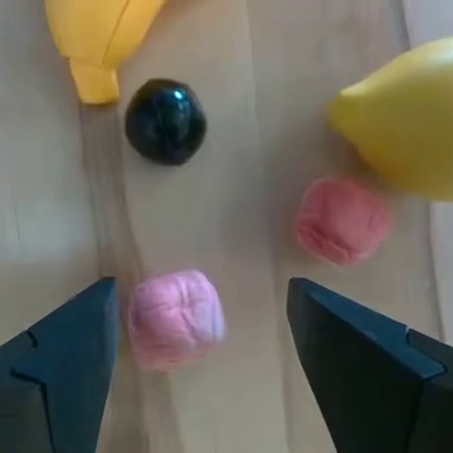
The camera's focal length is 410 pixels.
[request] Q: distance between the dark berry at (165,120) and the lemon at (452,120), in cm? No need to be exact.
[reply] 7 cm
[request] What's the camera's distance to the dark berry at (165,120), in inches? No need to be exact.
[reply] 4 in
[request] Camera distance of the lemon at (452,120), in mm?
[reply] 99 mm
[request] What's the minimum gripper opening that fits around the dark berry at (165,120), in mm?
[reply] 22 mm
